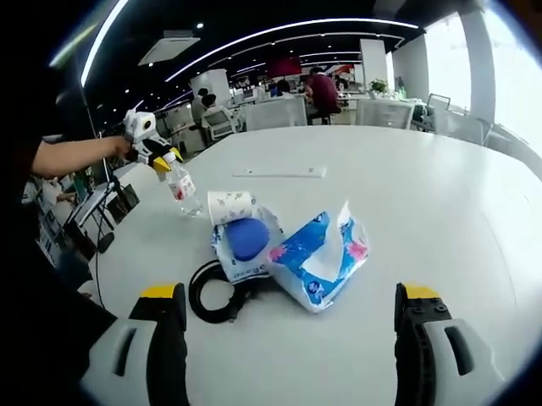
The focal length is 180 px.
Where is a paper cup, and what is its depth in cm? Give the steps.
Location: (229, 206)
Opposite edges: (229, 192), (229, 221)
Size in pixels = 221 − 192 = 29 px
True size ≈ 5.7 cm
Depth = focal length × true size / size in pixels = 180 × 5.7 / 29 = 35.4 cm
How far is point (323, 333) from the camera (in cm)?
18.6
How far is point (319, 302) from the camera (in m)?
0.198
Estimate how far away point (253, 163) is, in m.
0.642
